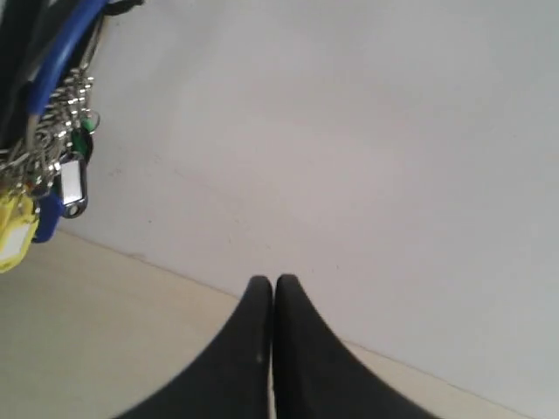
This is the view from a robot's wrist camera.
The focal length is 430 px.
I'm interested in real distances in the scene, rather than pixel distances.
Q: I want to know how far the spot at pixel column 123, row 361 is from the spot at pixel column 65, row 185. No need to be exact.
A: About 258 mm
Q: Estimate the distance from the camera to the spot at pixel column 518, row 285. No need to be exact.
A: About 607 mm
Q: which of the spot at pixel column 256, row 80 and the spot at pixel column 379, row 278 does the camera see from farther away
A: The spot at pixel column 379, row 278
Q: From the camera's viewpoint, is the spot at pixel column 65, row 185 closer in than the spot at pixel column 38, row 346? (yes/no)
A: Yes
